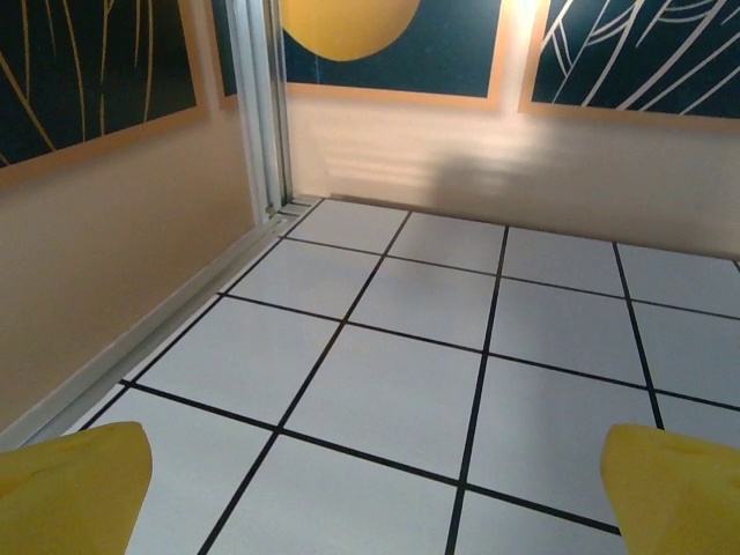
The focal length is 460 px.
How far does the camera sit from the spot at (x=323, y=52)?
Approximately 0.470 metres.

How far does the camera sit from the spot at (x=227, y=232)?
Approximately 0.488 metres.

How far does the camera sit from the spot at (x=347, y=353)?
Approximately 0.299 metres.

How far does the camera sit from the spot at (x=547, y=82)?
Approximately 0.420 metres.

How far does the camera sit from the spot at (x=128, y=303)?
Approximately 0.362 metres.

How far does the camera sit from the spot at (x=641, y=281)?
Approximately 0.376 metres.

